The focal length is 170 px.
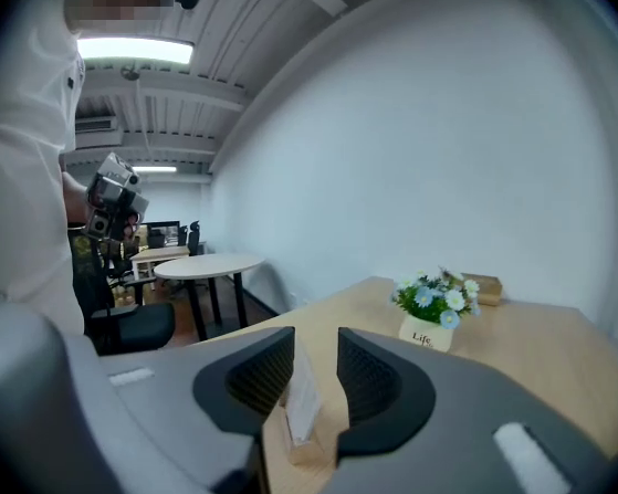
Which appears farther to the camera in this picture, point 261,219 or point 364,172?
point 261,219

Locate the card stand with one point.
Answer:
(300, 399)

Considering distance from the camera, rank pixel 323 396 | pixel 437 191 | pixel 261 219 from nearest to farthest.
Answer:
1. pixel 323 396
2. pixel 437 191
3. pixel 261 219

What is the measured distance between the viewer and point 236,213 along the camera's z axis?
2.55m

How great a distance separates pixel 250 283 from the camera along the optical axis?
8.022 ft

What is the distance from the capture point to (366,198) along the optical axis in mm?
869

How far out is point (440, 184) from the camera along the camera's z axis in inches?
22.54

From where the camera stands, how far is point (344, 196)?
0.98 meters

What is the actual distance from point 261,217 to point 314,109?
3.994 feet

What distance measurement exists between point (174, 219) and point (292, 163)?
4.89m

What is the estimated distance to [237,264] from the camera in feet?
4.23

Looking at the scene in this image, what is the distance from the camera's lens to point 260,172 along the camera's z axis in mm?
1808

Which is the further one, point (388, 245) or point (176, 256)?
point (176, 256)

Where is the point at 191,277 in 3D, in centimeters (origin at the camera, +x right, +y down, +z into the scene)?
(-77.8, 20.4, 97.4)

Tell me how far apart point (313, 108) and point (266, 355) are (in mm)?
1527

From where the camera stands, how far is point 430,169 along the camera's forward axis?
0.59 meters

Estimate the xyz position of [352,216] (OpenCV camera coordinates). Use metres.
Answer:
(0.254, -0.184, 0.955)

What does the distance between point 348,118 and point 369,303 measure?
1056 millimetres
